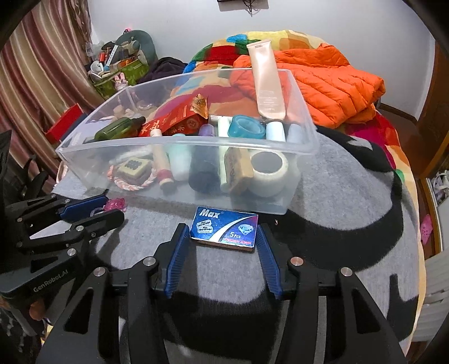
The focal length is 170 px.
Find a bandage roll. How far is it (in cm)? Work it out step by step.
Position in the image: (270, 166)
Edge pixels: (253, 173), (286, 174)
Size in the image = sqrt((286 - 253)**2 + (174 - 173)**2) = 33 px
True size ~ 1.9 cm
Depth = focal length * true size / size in the image = 170 * 1.9 / 33 = 9.8 cm
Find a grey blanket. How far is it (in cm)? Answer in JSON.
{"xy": [353, 215], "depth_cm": 11.8}
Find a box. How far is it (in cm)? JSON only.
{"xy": [219, 228], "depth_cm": 12.2}
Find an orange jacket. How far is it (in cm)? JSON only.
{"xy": [339, 94], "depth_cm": 28.3}
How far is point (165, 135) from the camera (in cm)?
20.1
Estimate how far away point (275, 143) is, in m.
0.081
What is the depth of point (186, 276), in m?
0.112
